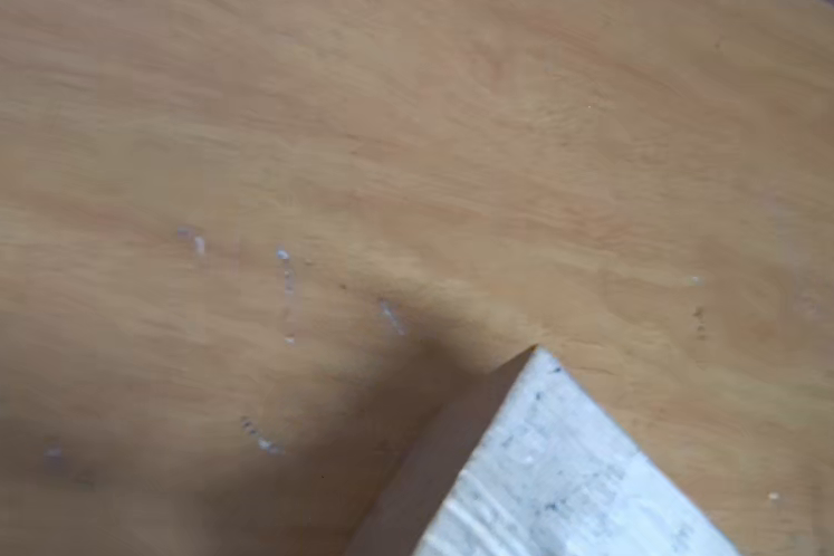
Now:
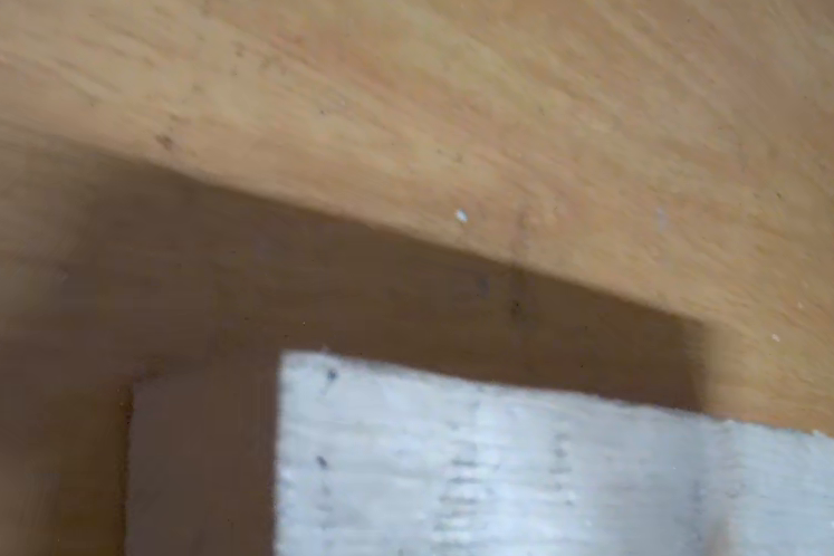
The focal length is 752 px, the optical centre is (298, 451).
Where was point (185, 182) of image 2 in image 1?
hidden
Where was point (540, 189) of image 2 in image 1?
[827, 469]
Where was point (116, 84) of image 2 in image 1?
hidden
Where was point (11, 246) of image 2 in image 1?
hidden
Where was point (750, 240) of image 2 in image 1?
out of view
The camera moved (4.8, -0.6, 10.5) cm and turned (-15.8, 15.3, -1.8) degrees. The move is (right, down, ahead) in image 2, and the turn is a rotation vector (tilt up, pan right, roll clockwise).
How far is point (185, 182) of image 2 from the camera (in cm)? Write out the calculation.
Same point in image 1: hidden, so can't triangulate
Estimated depth: about 11.6 cm
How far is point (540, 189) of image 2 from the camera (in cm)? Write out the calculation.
Same point in image 1: (827, 469)
Lens distortion: small, but non-square pixels can throw off triangulation
Estimated depth: about 17.8 cm
